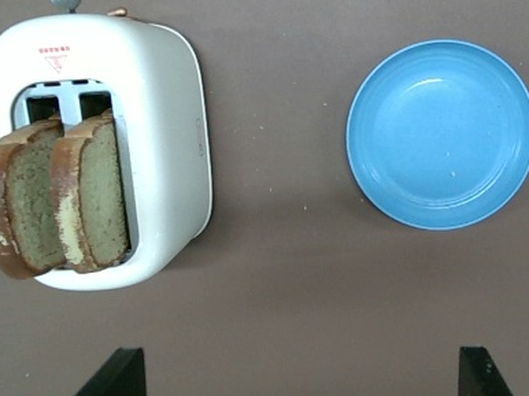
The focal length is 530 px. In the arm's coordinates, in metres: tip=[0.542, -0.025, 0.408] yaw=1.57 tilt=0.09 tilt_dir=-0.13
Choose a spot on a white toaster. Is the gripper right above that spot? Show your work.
White toaster: pixel (162, 139)
Going straight down, the gripper lands at: (332, 147)
Gap right in the image: about -0.133 m
Gap up in the image: about 0.032 m
Image right, in the arm's axes = (cos(yaw), sin(yaw)) = (cos(1.57), sin(1.57)) = (0.001, 1.000)
Image up, in the arm's axes = (-sin(yaw), cos(yaw)) = (-1.000, 0.001)
Move = gap right * image right + gap up * image up = -0.133 * (0.001, 1.000) + 0.032 * (-1.000, 0.001) = (-0.032, -0.133) m
New position = tip + move = (0.542, -0.025) + (-0.032, -0.133) = (0.510, -0.158) m
Length of the move = sqrt((-0.032)^2 + (-0.133)^2) = 0.137 m
Lined up (within 0.02 m)? 0.137 >= 0.02, so no
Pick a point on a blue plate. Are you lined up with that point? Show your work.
Blue plate: pixel (443, 134)
Going straight down, the gripper lands at: (332, 147)
Gap right in the image: about 0.118 m
Gap up in the image: about 0.013 m
Image right, in the arm's axes = (cos(yaw), sin(yaw)) = (cos(1.57), sin(1.57)) = (0.001, 1.000)
Image up, in the arm's axes = (-sin(yaw), cos(yaw)) = (-1.000, 0.001)
Move = gap right * image right + gap up * image up = 0.118 * (0.001, 1.000) + 0.013 * (-1.000, 0.001) = (-0.013, 0.118) m
New position = tip + move = (0.542, -0.025) + (-0.013, 0.118) = (0.529, 0.093) m
Length of the move = sqrt((-0.013)^2 + 0.118^2) = 0.119 m
Lined up (within 0.02 m)? 0.119 >= 0.02, so no
